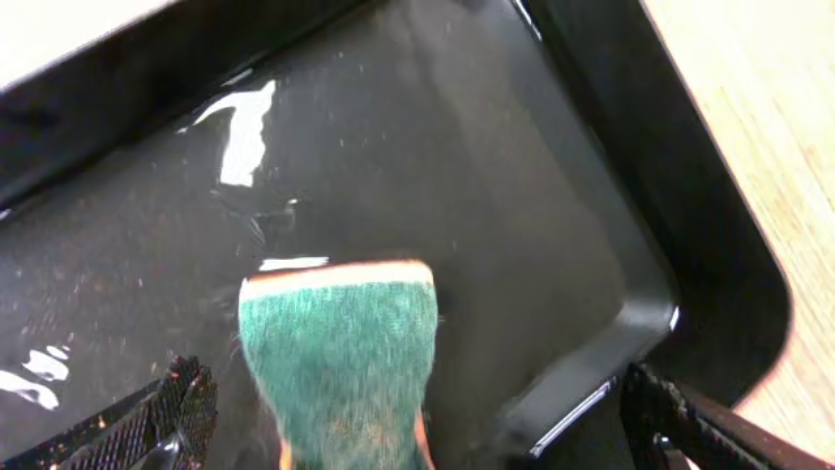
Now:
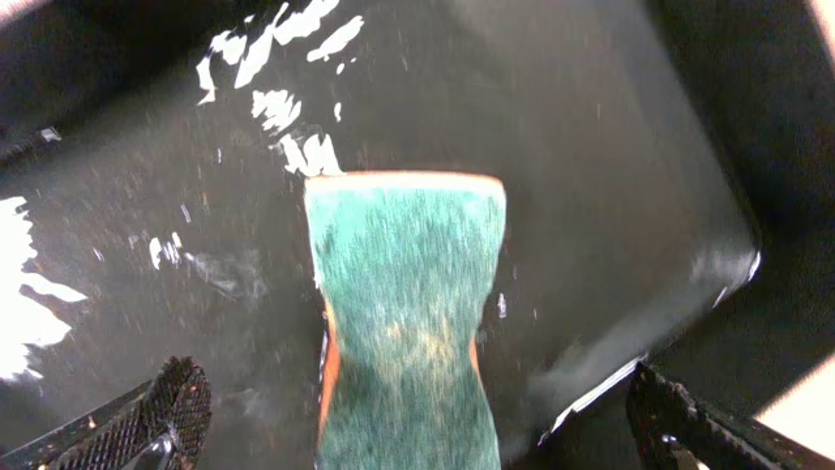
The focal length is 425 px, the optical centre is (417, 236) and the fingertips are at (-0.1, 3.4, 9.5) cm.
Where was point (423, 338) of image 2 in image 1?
[367, 428]
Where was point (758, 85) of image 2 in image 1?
[661, 158]
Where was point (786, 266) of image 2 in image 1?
[701, 320]
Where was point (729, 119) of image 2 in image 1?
[645, 188]
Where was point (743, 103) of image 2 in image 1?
[652, 173]
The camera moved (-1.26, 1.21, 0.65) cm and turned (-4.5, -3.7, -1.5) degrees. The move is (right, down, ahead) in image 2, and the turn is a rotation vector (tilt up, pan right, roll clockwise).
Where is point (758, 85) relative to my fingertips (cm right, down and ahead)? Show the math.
Match in image 1: (661, 158)
Lens distortion: small
Corrected for the turn = (661, 158) rotated by (4.5, 3.7, 1.5) degrees = (706, 126)
Shift in x = 706 - 758 = -52 px
Pixels from centre = 706 - 417 = 289 px
Depth = (focal length * move right - pixels from centre * move ahead) / shift = (425 * (-1.26) - 289 * 0.65) / (-52) = (-535.5 - 187.85) / (-52) = -723.35 / (-52) = 13.9 cm
Right of the camera ≈ 11.3 cm
Down from the camera ≈ -5.0 cm
From the fingertips = (right, down, depth) - fingertips = (11.3, -5.0, 13.9) - (-0.1, 3.4, 9.5) = (11.4, -8.4, 4.4) cm
If I closed now, would that point be between the fingertips? no
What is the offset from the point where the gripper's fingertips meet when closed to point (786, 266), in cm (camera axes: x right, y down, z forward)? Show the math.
Match in image 1: (701, 320)
Lens distortion: small
Corrected for the turn = (701, 320) rotated by (4.5, 3.7, 1.5) degrees = (736, 297)
Shift in x = 736 - 786 = -50 px
Pixels from centre = 736 - 417 = 319 px
Depth = (focal length * move right - pixels from centre * move ahead) / shift = (425 * (-1.26) - 319 * 0.65) / (-50) = (-535.5 - 207.35) / (-50) = -742.85 / (-50) = 14.9 cm
Right of the camera ≈ 13.1 cm
Down from the camera ≈ 1.1 cm
From the fingertips = (right, down, depth) - fingertips = (13.1, 1.1, 14.9) - (-0.1, 3.4, 9.5) = (13.2, -2.3, 5.4) cm
If I closed now, would that point be between the fingertips? no
